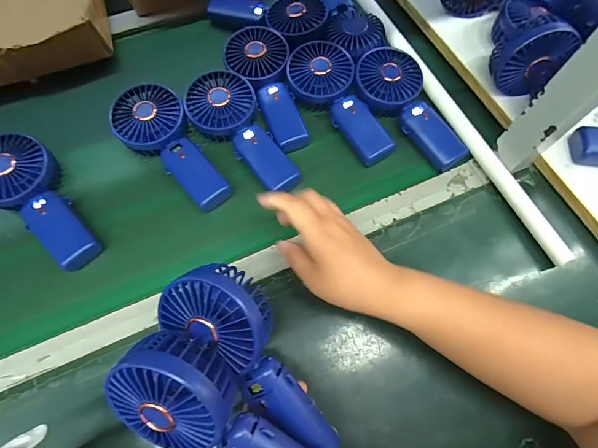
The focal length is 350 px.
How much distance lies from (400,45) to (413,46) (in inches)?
0.69

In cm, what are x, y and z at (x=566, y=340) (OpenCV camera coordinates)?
(21.1, 9.2, 27.5)

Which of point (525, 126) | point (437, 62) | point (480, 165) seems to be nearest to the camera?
point (525, 126)

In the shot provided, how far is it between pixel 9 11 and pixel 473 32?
75.9 cm

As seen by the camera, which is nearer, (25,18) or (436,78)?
(436,78)

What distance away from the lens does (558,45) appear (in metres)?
0.385

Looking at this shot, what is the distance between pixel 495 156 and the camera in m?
0.415

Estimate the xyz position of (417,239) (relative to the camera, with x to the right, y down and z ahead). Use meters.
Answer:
(0.135, 0.017, 0.399)

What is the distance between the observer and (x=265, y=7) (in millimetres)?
507

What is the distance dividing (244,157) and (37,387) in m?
0.314

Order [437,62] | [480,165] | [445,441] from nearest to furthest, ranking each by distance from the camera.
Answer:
[445,441] < [480,165] < [437,62]

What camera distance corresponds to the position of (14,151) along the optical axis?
1.294 ft

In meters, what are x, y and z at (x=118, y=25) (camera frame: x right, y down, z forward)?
(-0.267, -0.294, 0.516)

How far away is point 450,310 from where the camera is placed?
0.286 meters

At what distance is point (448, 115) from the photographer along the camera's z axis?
1.486 feet

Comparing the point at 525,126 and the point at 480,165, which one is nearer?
the point at 525,126

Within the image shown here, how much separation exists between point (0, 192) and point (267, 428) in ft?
1.269

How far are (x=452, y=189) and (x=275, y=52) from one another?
11.41 inches

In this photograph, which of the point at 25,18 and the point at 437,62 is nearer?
the point at 437,62

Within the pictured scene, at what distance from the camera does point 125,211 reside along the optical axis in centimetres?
42.4

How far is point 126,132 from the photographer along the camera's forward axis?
0.418m

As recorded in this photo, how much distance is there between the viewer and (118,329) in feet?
1.203

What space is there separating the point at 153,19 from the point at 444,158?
47.7cm
